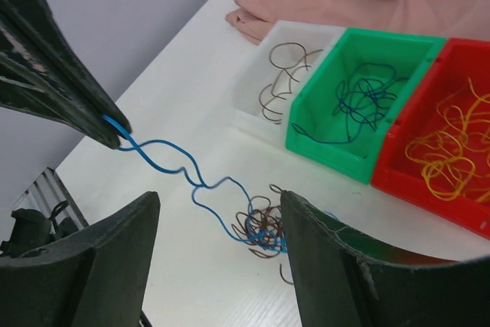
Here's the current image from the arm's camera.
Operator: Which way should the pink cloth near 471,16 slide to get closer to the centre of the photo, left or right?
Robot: Left
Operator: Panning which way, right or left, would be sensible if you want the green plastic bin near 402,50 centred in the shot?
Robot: Right
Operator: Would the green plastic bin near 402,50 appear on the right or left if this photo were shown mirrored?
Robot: Left
